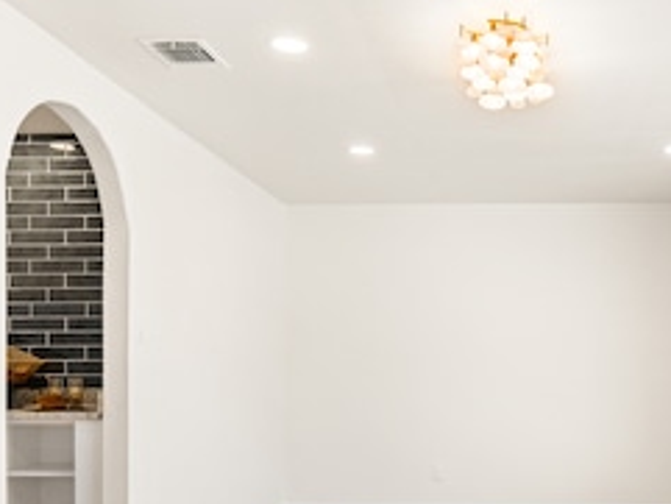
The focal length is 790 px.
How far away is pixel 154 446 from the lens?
4.50m

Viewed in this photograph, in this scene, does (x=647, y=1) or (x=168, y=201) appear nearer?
(x=647, y=1)

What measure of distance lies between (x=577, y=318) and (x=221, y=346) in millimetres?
2871

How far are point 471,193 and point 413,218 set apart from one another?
2.15 ft

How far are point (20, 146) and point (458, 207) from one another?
10.4 ft

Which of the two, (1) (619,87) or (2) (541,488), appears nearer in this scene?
(1) (619,87)

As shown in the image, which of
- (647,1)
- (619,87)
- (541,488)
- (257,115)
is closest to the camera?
(647,1)

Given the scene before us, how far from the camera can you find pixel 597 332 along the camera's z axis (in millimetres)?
6336

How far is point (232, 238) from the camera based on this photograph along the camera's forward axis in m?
5.83

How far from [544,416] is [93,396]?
11.4 feet

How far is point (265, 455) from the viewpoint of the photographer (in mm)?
6288

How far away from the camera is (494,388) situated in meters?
6.48

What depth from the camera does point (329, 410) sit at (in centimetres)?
678

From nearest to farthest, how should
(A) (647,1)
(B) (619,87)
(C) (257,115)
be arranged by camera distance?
1. (A) (647,1)
2. (B) (619,87)
3. (C) (257,115)

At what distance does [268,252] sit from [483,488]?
2.59m

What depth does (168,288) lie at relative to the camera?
4787mm

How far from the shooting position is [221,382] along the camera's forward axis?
548cm

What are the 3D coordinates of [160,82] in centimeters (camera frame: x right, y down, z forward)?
(-78, -78, 427)

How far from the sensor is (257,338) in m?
6.23

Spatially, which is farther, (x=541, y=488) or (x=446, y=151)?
(x=541, y=488)

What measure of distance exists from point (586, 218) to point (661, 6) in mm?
3697

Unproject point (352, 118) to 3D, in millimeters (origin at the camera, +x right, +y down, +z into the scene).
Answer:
(135, -716, 4631)

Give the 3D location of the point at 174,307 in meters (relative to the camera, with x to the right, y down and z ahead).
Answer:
(-0.86, 0.34, 4.84)
